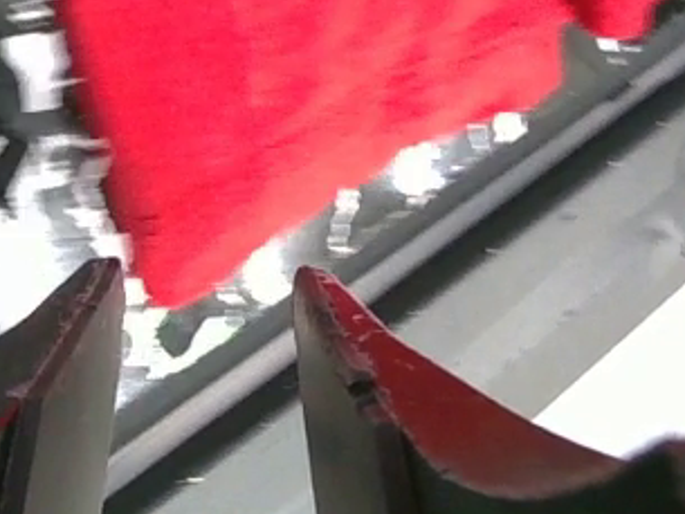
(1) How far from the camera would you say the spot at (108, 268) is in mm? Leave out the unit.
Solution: 138
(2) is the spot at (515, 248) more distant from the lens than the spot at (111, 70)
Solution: yep
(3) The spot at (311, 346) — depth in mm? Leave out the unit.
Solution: 131
